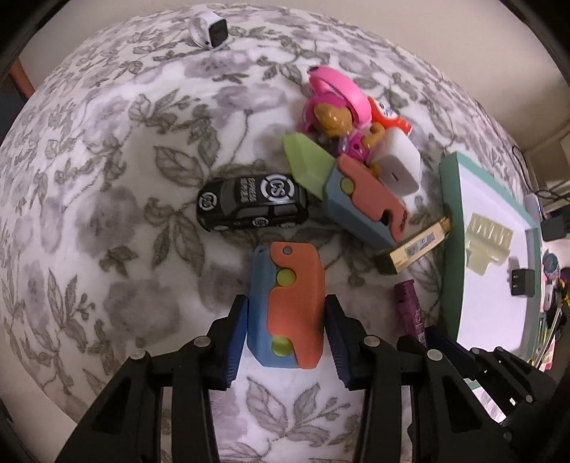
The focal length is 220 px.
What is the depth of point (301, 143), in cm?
12.1
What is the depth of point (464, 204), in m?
0.178
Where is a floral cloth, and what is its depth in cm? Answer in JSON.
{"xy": [109, 264], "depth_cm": 12.4}
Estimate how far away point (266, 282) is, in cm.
11.5
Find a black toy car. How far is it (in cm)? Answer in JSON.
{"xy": [270, 199], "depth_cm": 12.2}
